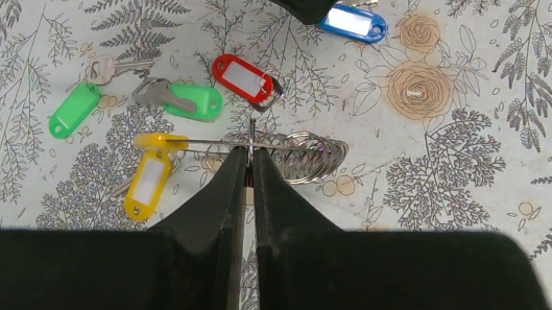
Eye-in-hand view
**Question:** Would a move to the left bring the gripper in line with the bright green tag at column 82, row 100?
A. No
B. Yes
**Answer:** B. Yes

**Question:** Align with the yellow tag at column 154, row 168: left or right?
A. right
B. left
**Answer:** B. left

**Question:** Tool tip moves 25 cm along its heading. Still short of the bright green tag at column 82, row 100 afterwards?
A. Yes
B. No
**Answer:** B. No

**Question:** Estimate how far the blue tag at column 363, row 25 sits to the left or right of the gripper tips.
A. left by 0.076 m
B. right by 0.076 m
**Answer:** B. right by 0.076 m

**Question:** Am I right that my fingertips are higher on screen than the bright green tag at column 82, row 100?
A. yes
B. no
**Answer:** B. no

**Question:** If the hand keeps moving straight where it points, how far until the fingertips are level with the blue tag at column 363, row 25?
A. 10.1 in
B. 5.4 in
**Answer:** B. 5.4 in

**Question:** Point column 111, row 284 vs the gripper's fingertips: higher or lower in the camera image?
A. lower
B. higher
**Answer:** A. lower

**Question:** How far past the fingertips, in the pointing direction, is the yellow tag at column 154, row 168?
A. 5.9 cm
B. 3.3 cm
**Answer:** A. 5.9 cm

